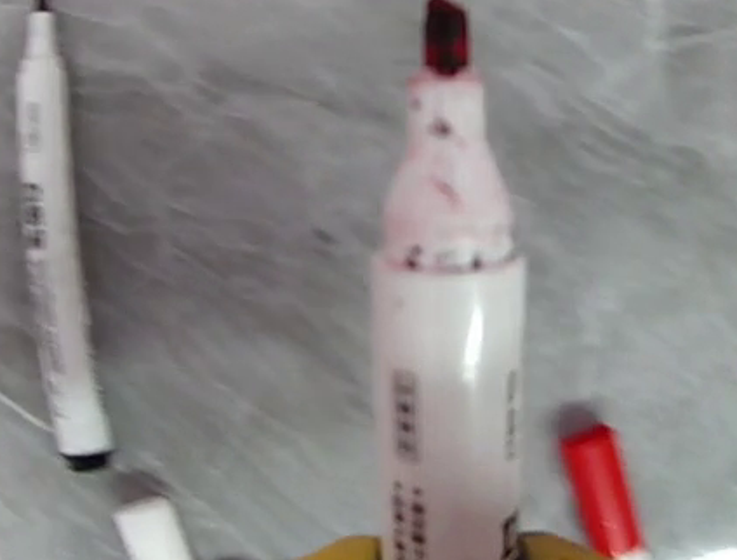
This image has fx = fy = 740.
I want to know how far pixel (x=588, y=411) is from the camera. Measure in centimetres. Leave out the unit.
20.5
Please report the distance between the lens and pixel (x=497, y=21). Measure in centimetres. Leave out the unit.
20.8
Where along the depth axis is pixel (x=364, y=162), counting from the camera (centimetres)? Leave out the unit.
20.5
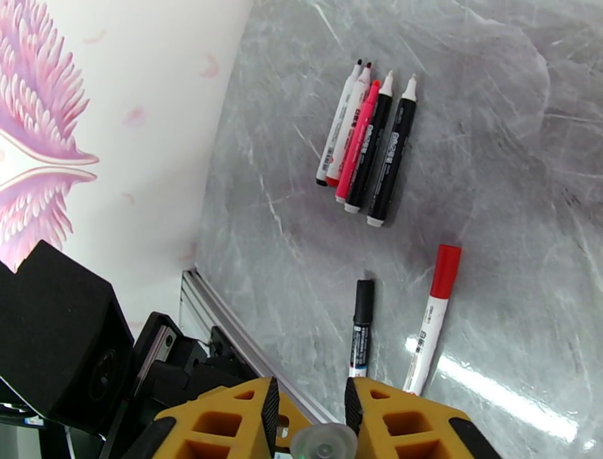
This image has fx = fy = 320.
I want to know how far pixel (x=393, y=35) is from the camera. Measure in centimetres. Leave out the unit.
26.4
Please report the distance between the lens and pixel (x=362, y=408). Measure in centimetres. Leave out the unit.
6.9
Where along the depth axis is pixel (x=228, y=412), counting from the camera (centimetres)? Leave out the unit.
6.7
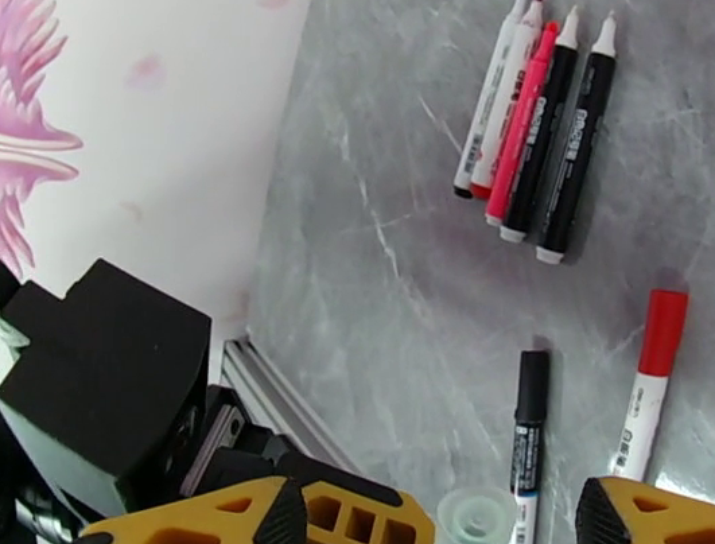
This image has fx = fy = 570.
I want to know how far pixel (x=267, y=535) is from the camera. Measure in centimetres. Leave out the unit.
7.8
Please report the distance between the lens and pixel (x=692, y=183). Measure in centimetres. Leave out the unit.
22.4
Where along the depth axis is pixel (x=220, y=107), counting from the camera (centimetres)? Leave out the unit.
66.0
